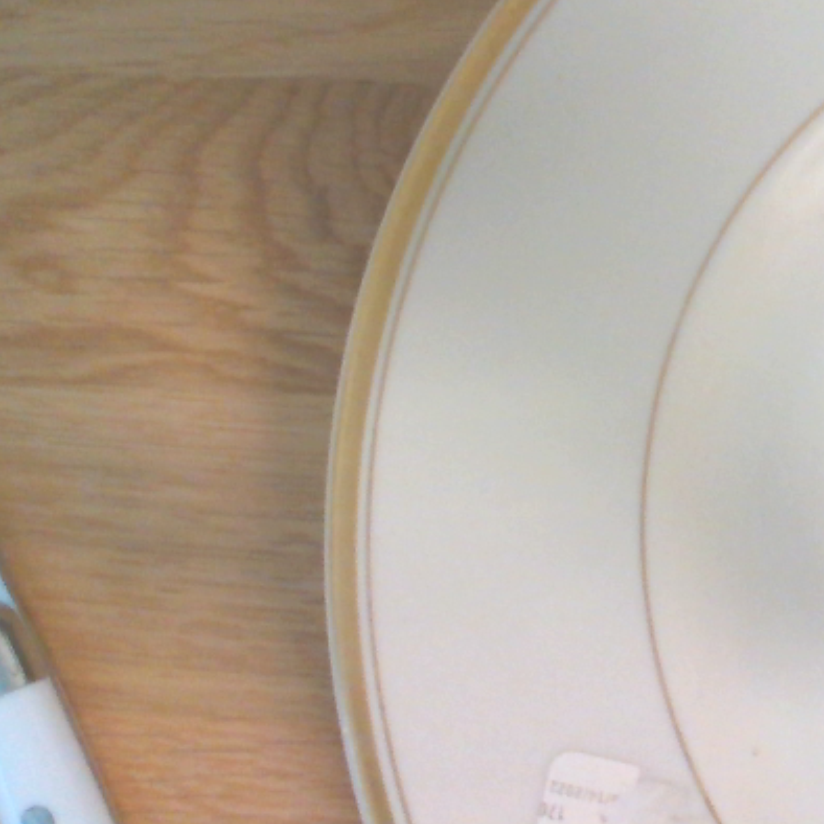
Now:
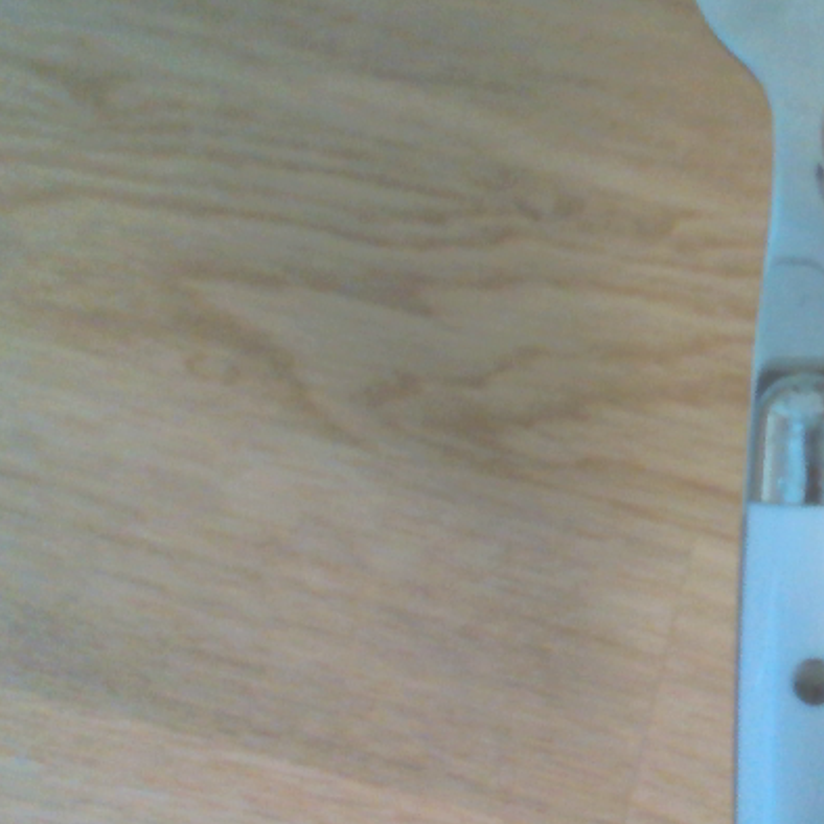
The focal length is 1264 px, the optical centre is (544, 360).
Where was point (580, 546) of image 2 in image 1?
out of view
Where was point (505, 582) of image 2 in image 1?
out of view
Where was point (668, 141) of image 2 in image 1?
out of view
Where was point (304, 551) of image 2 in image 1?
out of view
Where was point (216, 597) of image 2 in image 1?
out of view
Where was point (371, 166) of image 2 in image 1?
out of view
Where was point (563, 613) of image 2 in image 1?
out of view
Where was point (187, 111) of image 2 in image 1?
out of view
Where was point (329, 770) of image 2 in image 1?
out of view
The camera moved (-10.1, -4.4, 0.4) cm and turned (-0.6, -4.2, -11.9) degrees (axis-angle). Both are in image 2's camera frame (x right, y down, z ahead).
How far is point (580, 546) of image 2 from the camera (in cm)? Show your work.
Same point in image 1: out of view, so can't triangulate
Depth by eye ~ 20.6 cm
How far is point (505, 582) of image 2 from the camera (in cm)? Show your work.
Same point in image 1: out of view, so can't triangulate
Depth by eye ~ 20.6 cm
